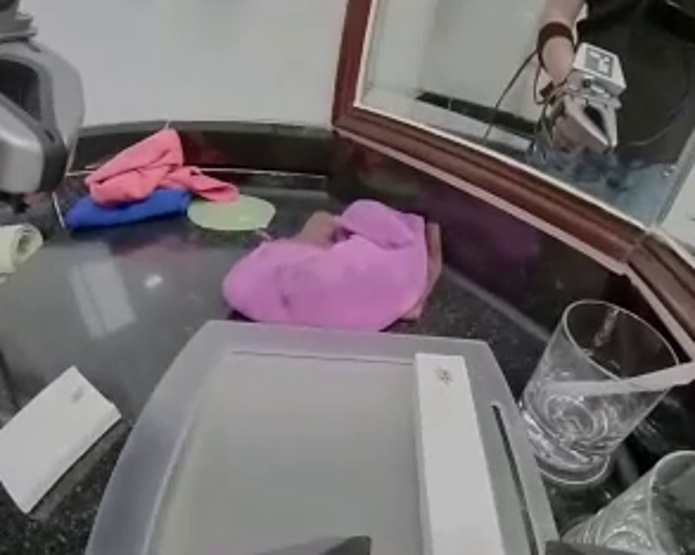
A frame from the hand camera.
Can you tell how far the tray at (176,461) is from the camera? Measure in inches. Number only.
5.8
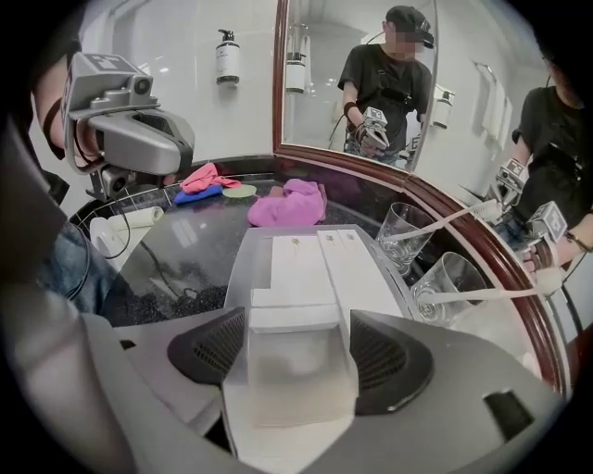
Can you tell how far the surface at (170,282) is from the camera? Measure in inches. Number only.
6.8
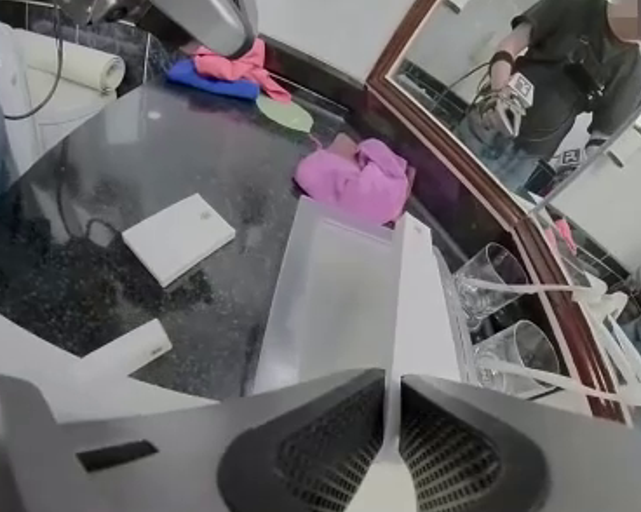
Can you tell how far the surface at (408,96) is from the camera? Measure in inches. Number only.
15.5
